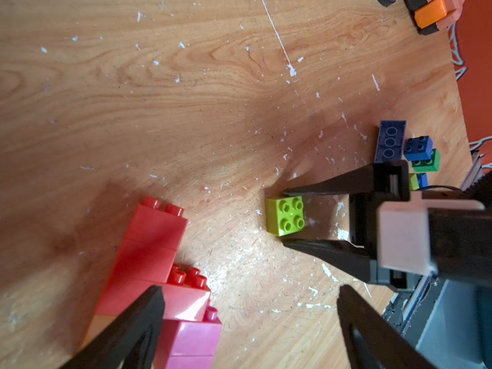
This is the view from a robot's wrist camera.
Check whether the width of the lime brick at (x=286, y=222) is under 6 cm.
Yes
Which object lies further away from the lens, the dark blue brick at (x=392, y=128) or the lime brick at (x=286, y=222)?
The dark blue brick
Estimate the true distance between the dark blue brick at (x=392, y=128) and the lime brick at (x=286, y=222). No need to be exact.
22 cm
